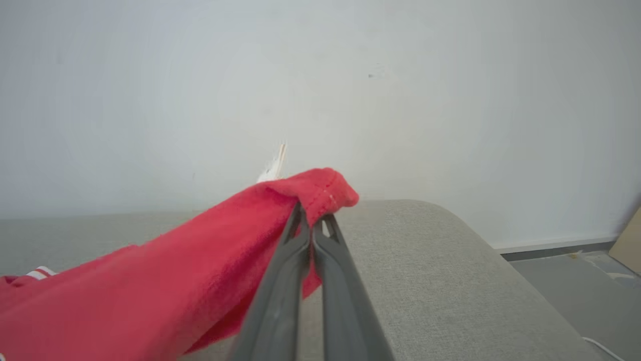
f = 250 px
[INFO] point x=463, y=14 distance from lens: 447 mm
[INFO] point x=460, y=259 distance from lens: 321 mm
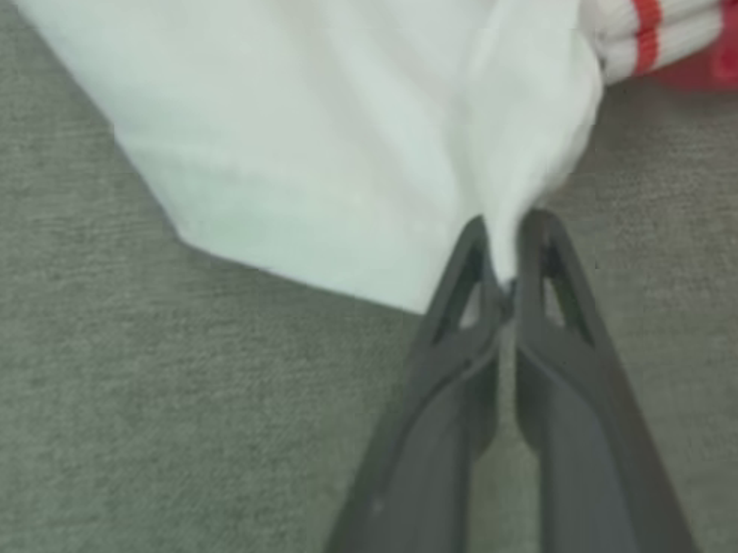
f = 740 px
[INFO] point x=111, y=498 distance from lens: 123 mm
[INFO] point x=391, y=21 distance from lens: 138 mm
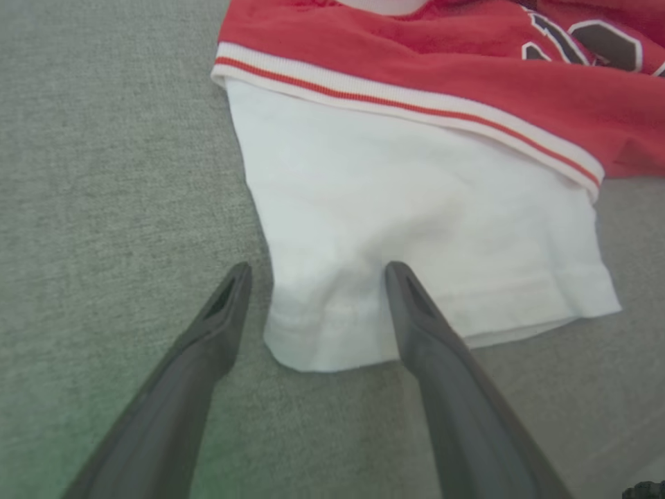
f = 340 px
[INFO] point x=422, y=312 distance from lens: 89 mm
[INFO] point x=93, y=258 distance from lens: 90 mm
